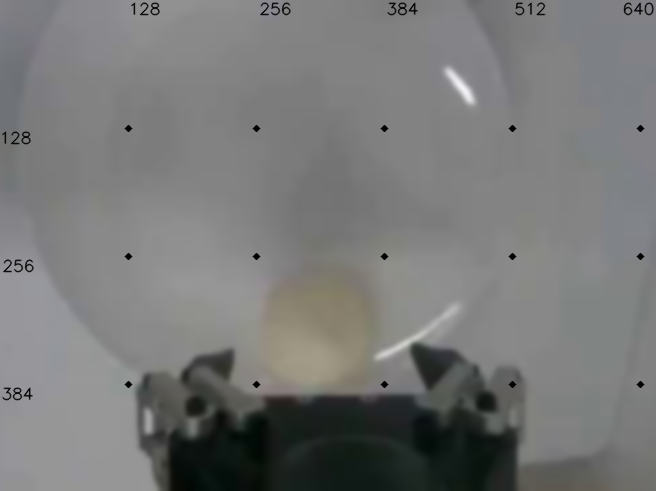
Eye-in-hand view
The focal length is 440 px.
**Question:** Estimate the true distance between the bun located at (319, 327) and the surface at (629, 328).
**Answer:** Looks like 288 mm.

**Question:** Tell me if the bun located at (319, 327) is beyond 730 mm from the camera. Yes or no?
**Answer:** no

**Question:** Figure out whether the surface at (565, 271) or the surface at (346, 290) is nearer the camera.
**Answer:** It looks like the surface at (346, 290) is nearer.

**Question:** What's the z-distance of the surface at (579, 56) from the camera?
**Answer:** I'd say 333 mm.

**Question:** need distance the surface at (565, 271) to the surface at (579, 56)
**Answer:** Around 166 mm.

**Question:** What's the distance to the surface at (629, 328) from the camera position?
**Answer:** Roughly 399 mm from the viewpoint.

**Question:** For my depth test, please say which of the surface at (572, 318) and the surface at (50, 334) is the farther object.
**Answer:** I think the surface at (572, 318).

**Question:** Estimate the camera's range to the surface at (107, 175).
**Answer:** Looks like 261 mm.

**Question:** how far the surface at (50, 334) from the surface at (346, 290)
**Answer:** Around 202 mm, point to point.

